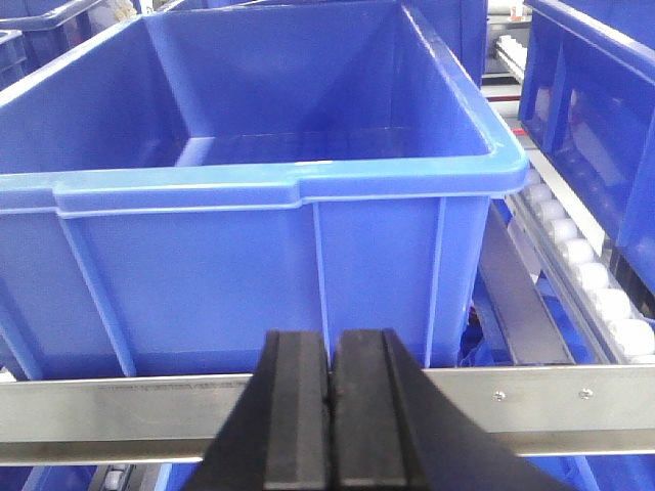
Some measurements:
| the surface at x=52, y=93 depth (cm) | 43 |
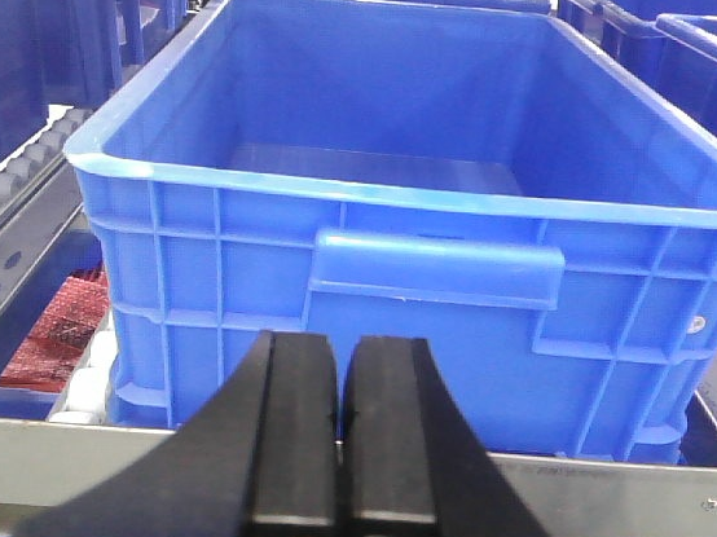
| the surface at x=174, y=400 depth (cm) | 35 |
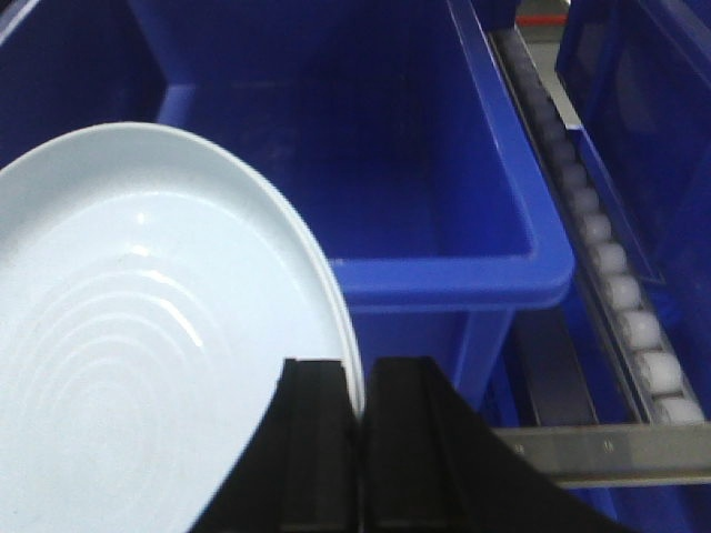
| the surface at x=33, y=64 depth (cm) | 43 |
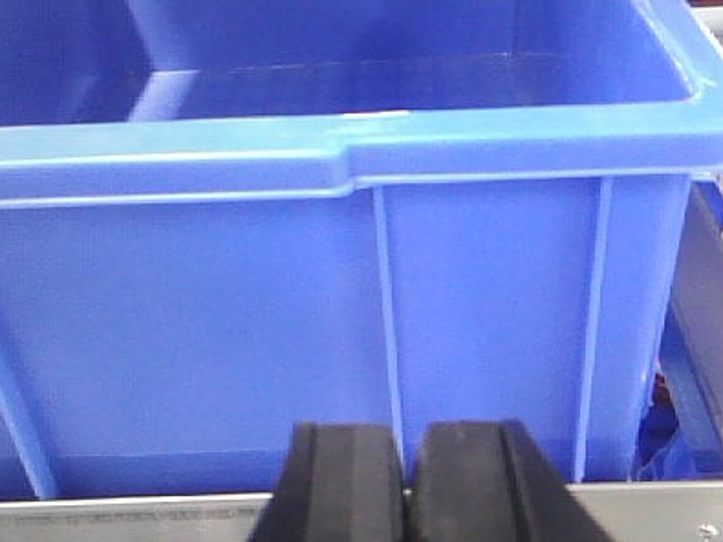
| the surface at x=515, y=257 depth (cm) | 28 |
